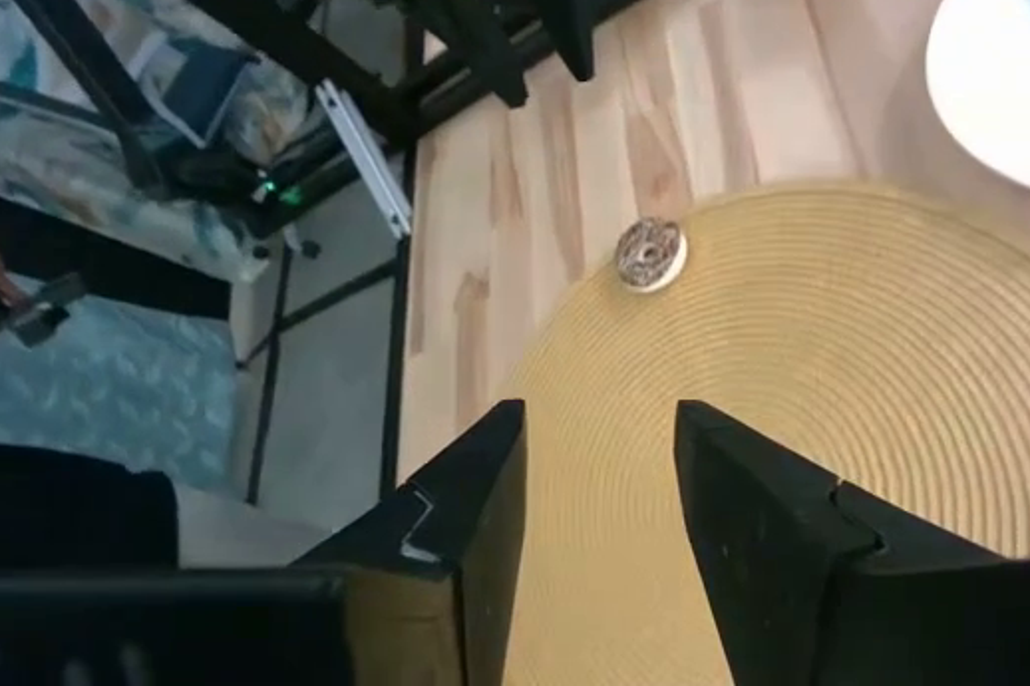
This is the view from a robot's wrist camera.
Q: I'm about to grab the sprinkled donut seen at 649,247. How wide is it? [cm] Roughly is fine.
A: about 5 centimetres
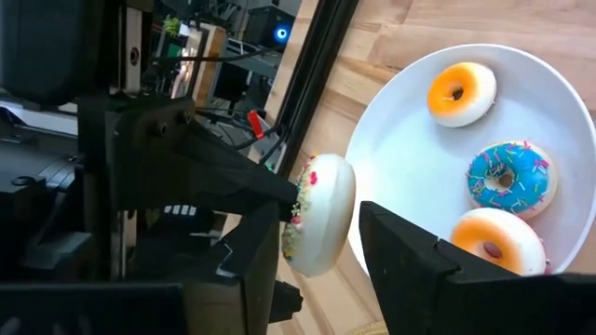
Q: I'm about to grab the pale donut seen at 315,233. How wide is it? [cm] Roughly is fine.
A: about 2 centimetres
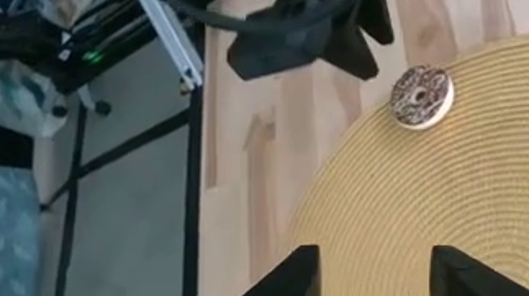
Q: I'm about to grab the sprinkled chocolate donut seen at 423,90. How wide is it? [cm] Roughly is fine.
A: about 4 centimetres
